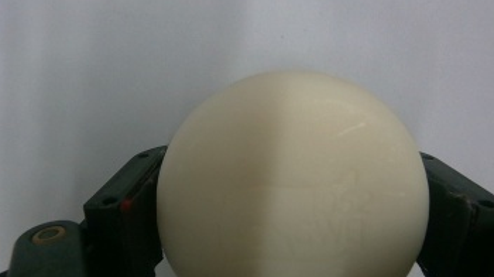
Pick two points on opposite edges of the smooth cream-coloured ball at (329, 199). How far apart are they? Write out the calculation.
True size ~ 6.6 cm
Edges: (157, 199), (428, 199)
Apparent size = 428 - 157 = 271 px
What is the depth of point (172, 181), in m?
0.074
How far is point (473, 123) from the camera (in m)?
0.104
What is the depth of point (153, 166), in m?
0.085
